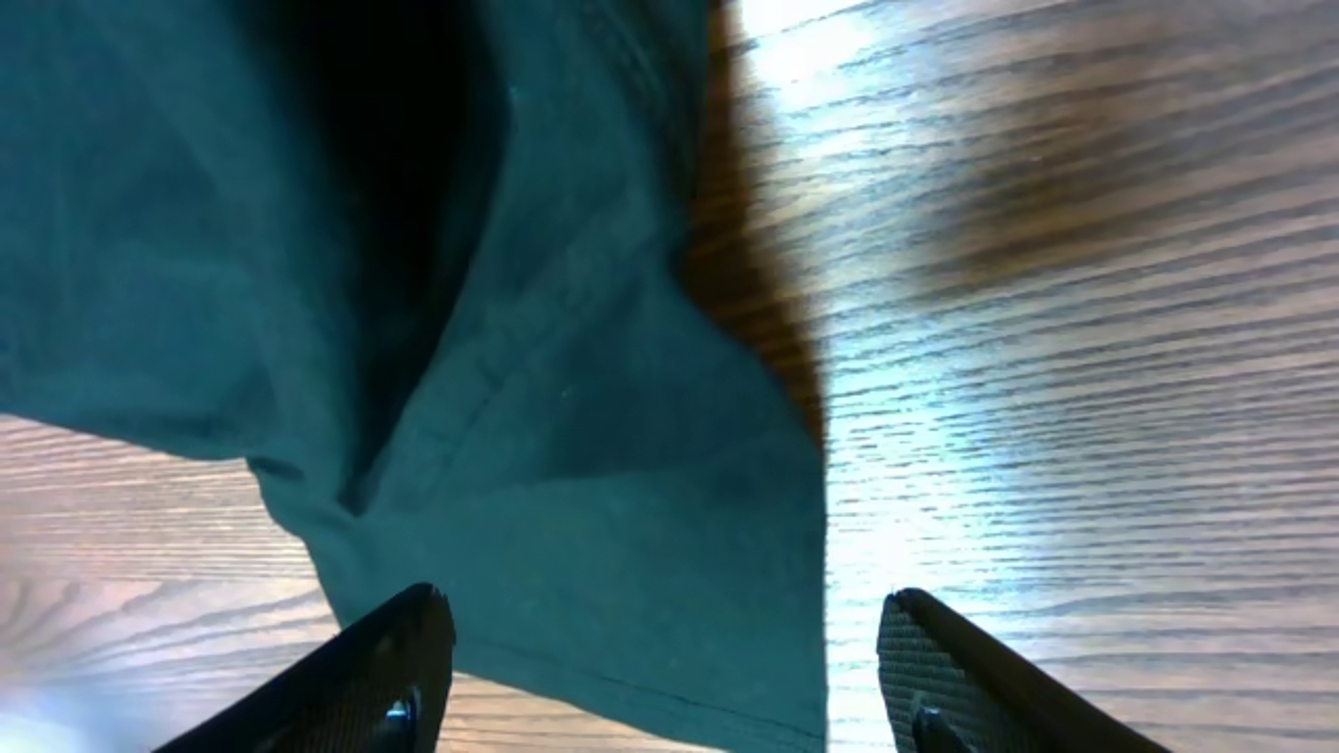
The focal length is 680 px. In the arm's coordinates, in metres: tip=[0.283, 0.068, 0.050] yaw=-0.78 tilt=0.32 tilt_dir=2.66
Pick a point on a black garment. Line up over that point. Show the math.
Black garment: pixel (471, 375)
Spot straight below the gripper: (750, 406)
Offset right in the image ≈ -0.066 m
Offset up in the image ≈ -0.003 m
Image right, in the arm's axes = (cos(yaw), sin(yaw)) = (cos(-0.78), sin(-0.78)) = (0.711, -0.703)
Image up, in the arm's axes = (-sin(yaw), cos(yaw)) = (0.703, 0.711)
Move = offset right * image right + offset up * image up = -0.066 * (0.711, -0.703) + (-0.003) * (0.703, 0.711) = (-0.049, 0.044) m
Target = tip + move = (0.283, 0.068) + (-0.049, 0.044) = (0.234, 0.112) m
Distance to move = sqrt((-0.049)^2 + 0.044^2) = 0.066 m
Lined up already (within 0.02 m)? 0.066 >= 0.02, so no
